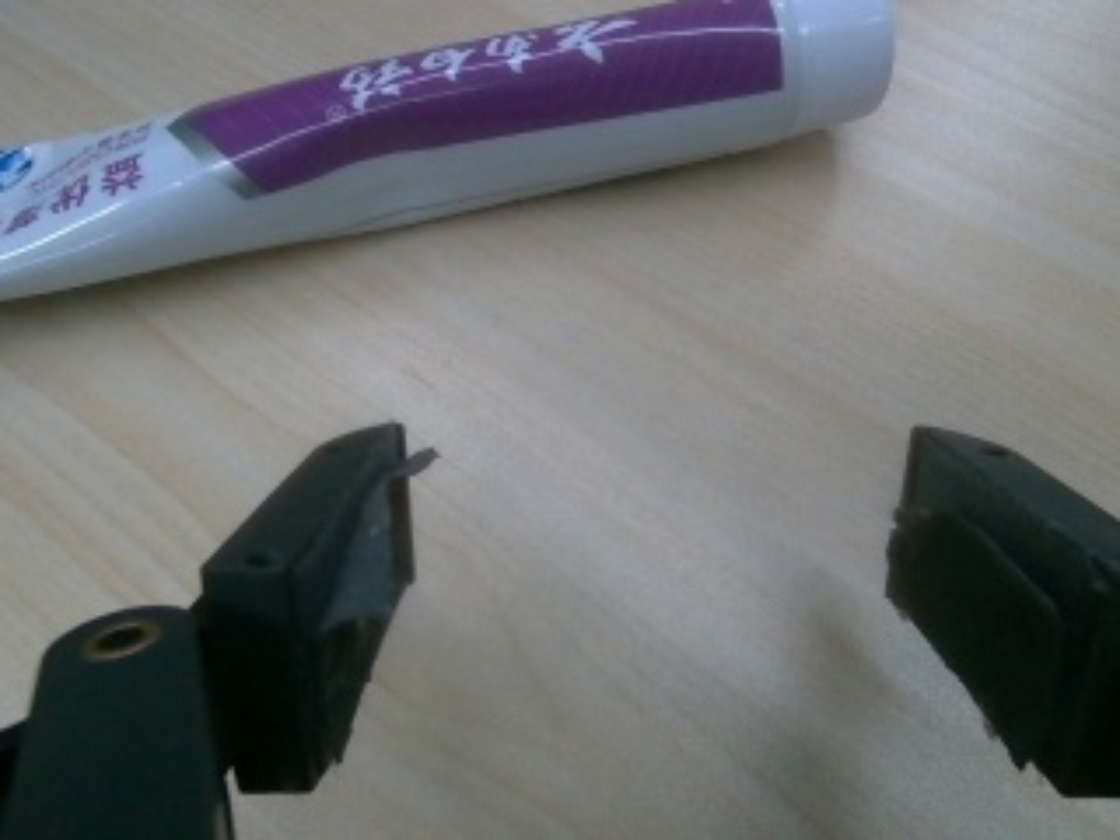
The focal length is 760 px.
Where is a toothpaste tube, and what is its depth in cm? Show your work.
Location: (474, 124)
Edges: (348, 69), (382, 227)
Apparent span = √((382 - 348)² + (227 - 69)²) = 162 px
Real span ≈ 2.9 cm
Depth = focal length × real span / apparent span = 760 × 2.9 / 162 = 13.6 cm
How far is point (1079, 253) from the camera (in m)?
0.156
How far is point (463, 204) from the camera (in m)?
0.154
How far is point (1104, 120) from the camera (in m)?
0.174
